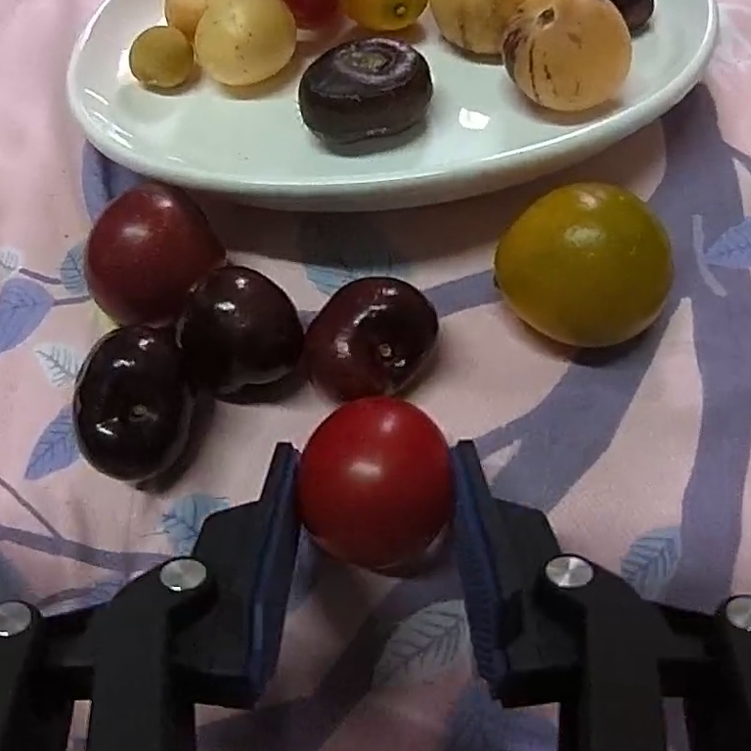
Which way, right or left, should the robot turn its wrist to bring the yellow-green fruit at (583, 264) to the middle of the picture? right
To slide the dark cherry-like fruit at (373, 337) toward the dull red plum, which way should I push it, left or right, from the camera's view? left
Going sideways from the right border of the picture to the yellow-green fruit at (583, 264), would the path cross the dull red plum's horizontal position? no
